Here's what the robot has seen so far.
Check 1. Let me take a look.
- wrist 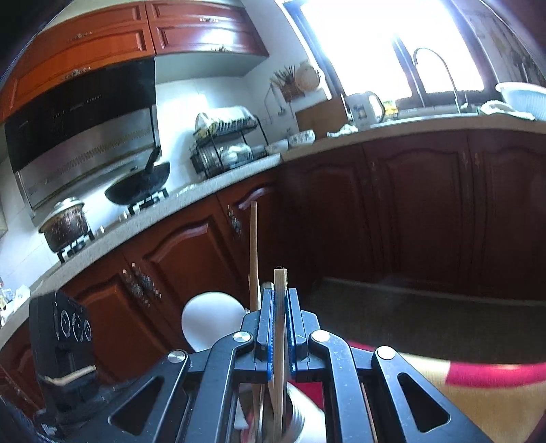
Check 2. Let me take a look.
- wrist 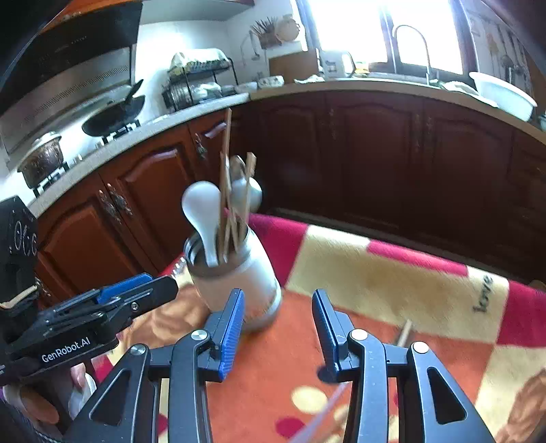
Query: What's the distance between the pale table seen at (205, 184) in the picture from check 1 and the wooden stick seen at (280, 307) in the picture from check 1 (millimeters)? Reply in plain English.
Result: The vector from the pale table seen at (205, 184) in the picture from check 1 to the wooden stick seen at (280, 307) in the picture from check 1 has a length of 670 mm.
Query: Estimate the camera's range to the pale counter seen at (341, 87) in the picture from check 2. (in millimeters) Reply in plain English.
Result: The estimated depth of the pale counter seen at (341, 87) in the picture from check 2 from the camera is 633 mm.
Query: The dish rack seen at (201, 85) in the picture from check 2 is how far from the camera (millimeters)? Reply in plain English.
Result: The dish rack seen at (201, 85) in the picture from check 2 appears at a camera distance of 957 mm.
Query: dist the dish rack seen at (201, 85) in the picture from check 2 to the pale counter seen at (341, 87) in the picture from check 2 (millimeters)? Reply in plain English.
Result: Going straight from the dish rack seen at (201, 85) in the picture from check 2 to the pale counter seen at (341, 87) in the picture from check 2 covers 847 mm.
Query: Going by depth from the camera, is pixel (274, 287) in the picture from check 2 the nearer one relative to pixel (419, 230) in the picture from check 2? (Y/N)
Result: Y
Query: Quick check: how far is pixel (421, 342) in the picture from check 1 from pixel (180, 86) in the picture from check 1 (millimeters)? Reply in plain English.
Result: Straight-line distance, pixel (421, 342) in the picture from check 1 to pixel (180, 86) in the picture from check 1: 1996 mm.
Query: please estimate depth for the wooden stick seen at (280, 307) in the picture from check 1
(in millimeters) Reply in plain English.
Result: The scene depth at the wooden stick seen at (280, 307) in the picture from check 1 is 117 mm.
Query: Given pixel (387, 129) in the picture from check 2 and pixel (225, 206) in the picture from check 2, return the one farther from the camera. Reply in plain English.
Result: Between pixel (387, 129) in the picture from check 2 and pixel (225, 206) in the picture from check 2, the one lying at greater depth is pixel (387, 129) in the picture from check 2.
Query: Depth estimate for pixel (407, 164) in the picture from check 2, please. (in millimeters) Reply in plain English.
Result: Judging by eye, pixel (407, 164) in the picture from check 2 is 698 mm from the camera.
